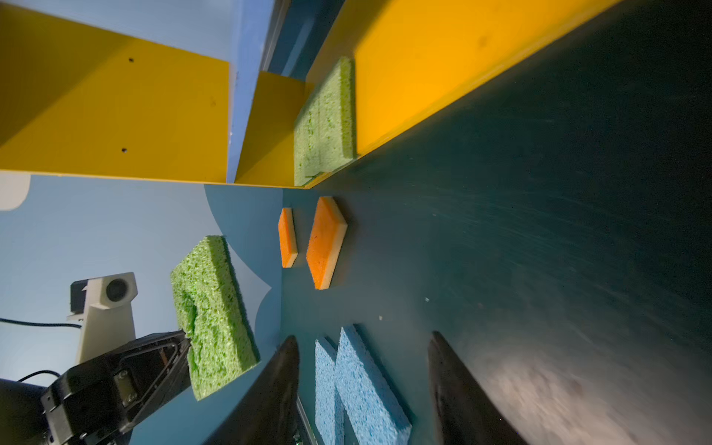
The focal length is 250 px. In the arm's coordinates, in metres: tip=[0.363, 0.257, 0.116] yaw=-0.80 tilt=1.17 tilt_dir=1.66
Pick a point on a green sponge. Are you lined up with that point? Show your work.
Green sponge: pixel (223, 354)
Going straight down, the gripper lands at: (513, 313)
Error right in the picture ~ -0.148 m
Error up in the picture ~ -0.042 m
Picture right, in the arm's axes = (cos(yaw), sin(yaw)) = (cos(-0.80), sin(-0.80)) = (0.697, -0.717)
Picture up, in the arm's axes = (-sin(yaw), cos(yaw)) = (0.717, 0.697)
Move = error right * picture right + error up * picture up = -0.148 * (0.697, -0.717) + (-0.042) * (0.717, 0.697) = (-0.133, 0.077) m
Goal = tip + move = (0.363, 0.257) + (-0.133, 0.077) = (0.230, 0.334) m
Distance to move = sqrt((-0.133)**2 + 0.077**2) = 0.154 m
Lined up (within 0.02 m)? 0.154 >= 0.02, so no
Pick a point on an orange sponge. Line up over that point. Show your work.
Orange sponge: pixel (330, 223)
Going straight down, the gripper lands at: (513, 313)
Error right in the picture ~ -0.224 m
Error up in the picture ~ 0.066 m
Picture right, in the arm's axes = (cos(yaw), sin(yaw)) = (cos(-0.80), sin(-0.80)) = (0.697, -0.717)
Picture up, in the arm's axes = (-sin(yaw), cos(yaw)) = (0.717, 0.697)
Move = error right * picture right + error up * picture up = -0.224 * (0.697, -0.717) + 0.066 * (0.717, 0.697) = (-0.109, 0.207) m
Goal = tip + move = (0.363, 0.257) + (-0.109, 0.207) = (0.254, 0.464) m
Distance to move = sqrt((-0.109)**2 + 0.207**2) = 0.234 m
Lined up before moving (within 0.02 m)? 0.234 >= 0.02, so no
